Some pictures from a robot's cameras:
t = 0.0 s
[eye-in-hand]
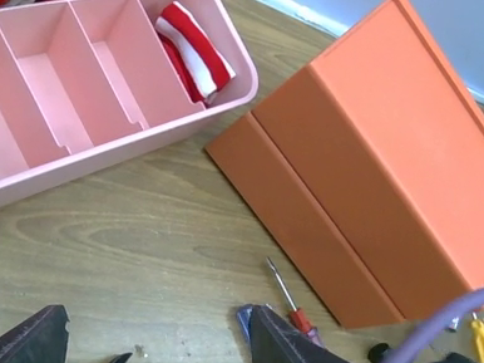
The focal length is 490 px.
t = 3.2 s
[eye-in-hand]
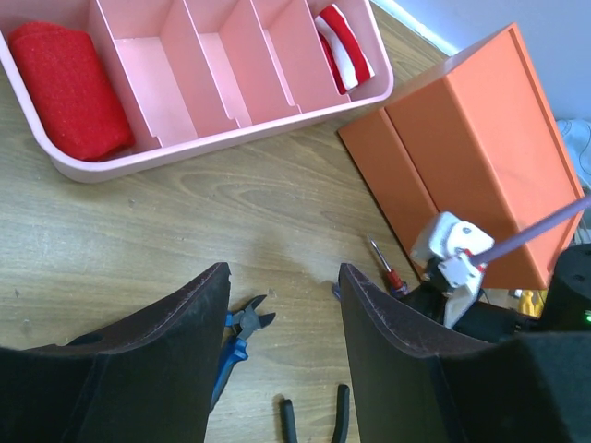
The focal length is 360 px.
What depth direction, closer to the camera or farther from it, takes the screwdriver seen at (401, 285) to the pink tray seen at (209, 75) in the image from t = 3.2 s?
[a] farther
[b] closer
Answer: [b] closer
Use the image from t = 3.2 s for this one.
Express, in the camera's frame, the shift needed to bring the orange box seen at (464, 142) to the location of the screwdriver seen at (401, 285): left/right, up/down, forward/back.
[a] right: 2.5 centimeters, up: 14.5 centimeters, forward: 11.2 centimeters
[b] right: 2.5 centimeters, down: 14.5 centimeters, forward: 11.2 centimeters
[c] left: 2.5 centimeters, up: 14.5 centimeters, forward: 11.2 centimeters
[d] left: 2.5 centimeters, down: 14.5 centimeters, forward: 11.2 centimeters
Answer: [d] left: 2.5 centimeters, down: 14.5 centimeters, forward: 11.2 centimeters
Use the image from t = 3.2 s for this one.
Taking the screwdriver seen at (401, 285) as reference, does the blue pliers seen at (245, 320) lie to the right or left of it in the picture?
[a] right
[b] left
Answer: [b] left
